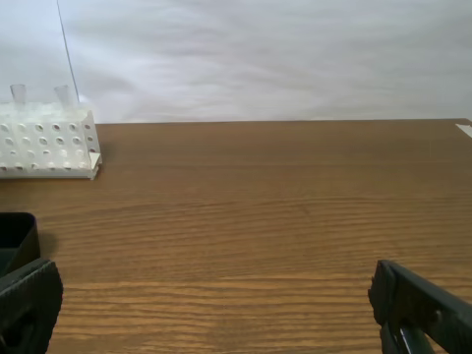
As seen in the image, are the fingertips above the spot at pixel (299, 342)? yes
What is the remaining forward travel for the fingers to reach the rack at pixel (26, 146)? 11.6 inches
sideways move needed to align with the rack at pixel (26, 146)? left: 10.8 inches
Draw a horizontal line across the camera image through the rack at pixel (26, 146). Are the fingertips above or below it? below
